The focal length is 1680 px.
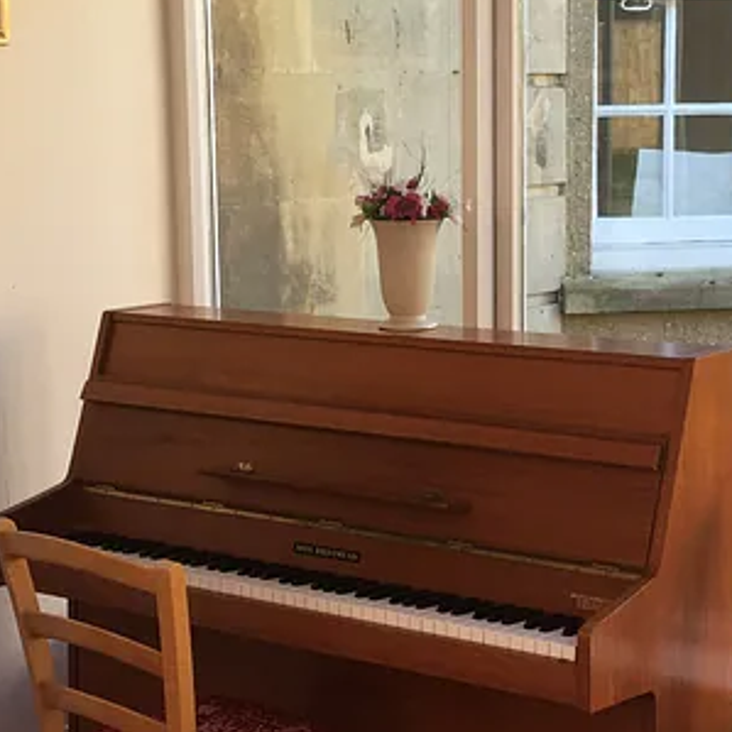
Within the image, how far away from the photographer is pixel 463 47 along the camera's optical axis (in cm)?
359

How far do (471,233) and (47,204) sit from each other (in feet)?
3.09

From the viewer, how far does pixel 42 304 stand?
379cm

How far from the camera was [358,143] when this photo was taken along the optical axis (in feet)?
12.9

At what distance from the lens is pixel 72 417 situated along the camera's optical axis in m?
3.90

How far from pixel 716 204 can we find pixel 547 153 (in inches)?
15.9

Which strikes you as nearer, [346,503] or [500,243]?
[346,503]

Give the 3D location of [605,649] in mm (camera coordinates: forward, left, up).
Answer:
(2499, -359, -426)

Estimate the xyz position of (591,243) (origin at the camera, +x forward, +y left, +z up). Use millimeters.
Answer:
(3523, -474, 258)

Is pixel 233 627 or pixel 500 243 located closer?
pixel 233 627

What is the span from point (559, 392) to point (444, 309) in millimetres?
996

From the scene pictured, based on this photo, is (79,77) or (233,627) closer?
(233,627)

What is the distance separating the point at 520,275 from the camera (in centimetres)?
361

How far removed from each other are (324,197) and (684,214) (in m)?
0.97

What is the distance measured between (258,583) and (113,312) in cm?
84

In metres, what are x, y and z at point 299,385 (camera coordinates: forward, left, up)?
(3.15, 0.12, -0.04)

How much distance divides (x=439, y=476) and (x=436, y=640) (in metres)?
0.35

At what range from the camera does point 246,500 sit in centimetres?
314

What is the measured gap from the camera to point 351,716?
3123 mm

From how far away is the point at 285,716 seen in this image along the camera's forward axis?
2941 mm

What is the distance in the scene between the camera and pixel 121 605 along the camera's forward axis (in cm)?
298
